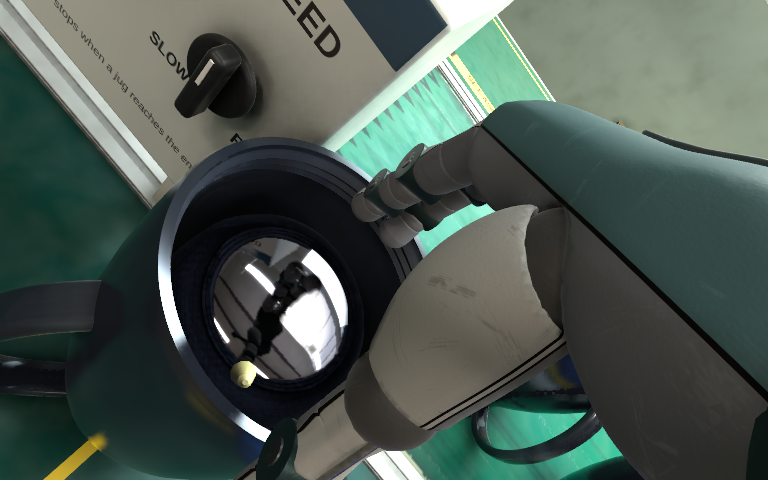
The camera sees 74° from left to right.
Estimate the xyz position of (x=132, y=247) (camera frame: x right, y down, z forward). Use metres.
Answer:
(-0.090, 0.003, 0.181)

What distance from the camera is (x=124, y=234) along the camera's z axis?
1.242 ft

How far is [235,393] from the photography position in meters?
0.192

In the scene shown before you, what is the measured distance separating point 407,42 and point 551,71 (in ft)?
8.808

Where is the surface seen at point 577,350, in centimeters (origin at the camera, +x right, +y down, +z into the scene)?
(2.9, 1.6, 7.5)

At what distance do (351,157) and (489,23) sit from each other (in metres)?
0.610

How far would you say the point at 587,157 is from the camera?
0.286 feet

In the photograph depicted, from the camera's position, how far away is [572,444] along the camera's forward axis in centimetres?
44.8

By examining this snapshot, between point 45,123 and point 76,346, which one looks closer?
point 76,346

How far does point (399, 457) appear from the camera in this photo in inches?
18.08

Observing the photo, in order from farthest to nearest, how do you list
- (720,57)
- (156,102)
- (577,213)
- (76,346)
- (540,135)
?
(720,57), (156,102), (76,346), (540,135), (577,213)

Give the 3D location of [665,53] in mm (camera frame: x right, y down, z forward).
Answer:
(1300, -861, 2338)

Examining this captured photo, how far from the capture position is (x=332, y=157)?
0.752ft

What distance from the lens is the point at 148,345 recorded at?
0.161 m

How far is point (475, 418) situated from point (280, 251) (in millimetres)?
401

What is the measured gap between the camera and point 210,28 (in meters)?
0.234

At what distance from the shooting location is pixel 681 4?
2220 mm

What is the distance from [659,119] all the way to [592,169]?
280.1 centimetres

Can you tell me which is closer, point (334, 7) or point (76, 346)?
point (334, 7)

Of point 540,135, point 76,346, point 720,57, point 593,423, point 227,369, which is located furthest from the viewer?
point 720,57

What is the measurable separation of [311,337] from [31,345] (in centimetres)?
22.0

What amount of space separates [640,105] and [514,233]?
279.1cm

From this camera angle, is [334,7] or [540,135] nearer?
[540,135]
